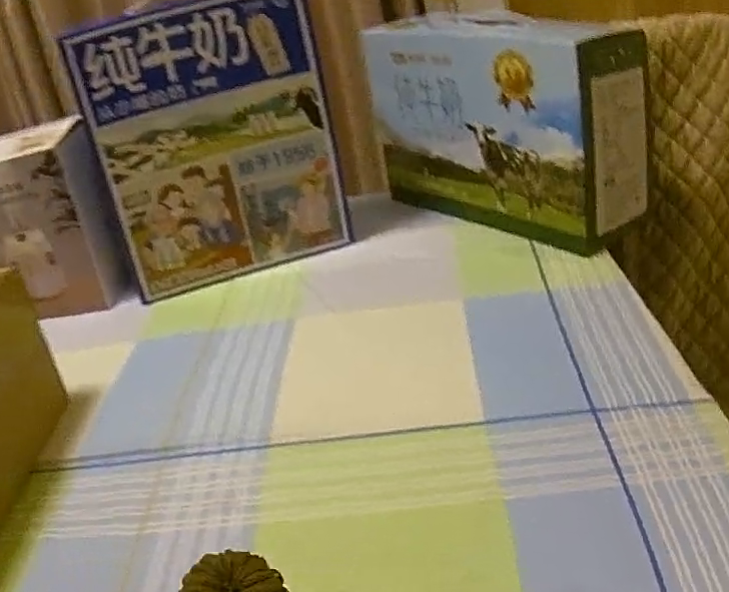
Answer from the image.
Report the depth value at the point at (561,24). 67.7 centimetres
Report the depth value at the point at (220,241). 73.0 centimetres
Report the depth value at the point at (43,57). 156.1 centimetres
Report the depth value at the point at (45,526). 45.0 centimetres
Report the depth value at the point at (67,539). 43.6 centimetres
